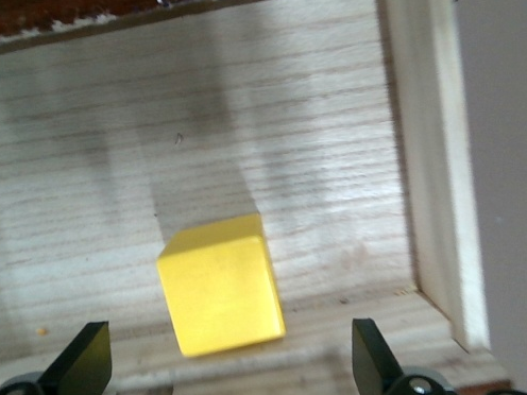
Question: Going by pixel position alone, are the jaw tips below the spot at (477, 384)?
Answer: no

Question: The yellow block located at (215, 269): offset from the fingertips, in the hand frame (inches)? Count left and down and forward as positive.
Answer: +0.3, -0.7, +0.8

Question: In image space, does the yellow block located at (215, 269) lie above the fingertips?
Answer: yes

